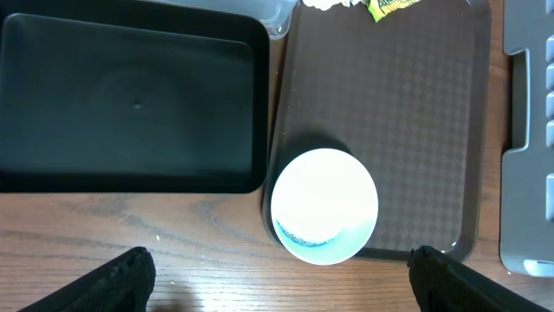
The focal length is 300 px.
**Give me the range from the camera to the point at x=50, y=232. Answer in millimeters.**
283

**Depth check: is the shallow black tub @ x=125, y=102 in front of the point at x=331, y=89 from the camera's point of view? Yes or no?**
yes

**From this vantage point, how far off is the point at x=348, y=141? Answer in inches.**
14.4

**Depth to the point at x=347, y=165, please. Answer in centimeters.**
32.6

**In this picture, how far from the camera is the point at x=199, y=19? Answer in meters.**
0.310

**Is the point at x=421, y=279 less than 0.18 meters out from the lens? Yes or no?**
yes

